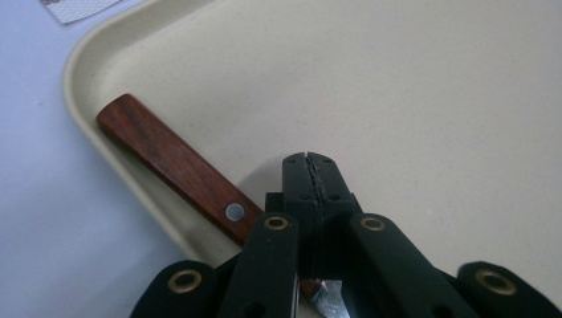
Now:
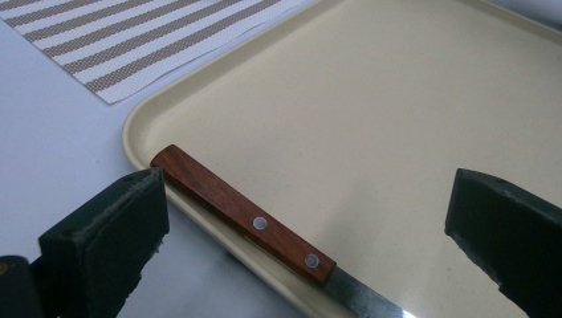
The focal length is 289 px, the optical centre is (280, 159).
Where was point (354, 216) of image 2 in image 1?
hidden
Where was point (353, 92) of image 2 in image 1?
[391, 38]
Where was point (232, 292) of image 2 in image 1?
hidden
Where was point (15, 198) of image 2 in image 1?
out of view
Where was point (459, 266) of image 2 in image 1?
hidden
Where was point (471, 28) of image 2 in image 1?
out of view
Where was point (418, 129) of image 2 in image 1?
[469, 101]
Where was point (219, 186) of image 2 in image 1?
[184, 158]
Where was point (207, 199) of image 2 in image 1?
[166, 175]
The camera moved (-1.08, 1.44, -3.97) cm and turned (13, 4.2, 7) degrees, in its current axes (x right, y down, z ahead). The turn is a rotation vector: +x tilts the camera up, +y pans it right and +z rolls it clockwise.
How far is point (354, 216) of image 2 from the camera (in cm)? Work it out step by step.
Same point in image 1: hidden, so can't triangulate
Estimated depth: about 15.0 cm
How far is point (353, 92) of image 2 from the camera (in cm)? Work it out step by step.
Same point in image 1: (391, 38)
Lens distortion: small
Without the rotation = (391, 38) rotated by (-13, -4.2, -7) degrees = (350, 101)
Parallax in y = 101 - 92 = 9 px, too small to triangulate
Estimated depth: about 20.8 cm
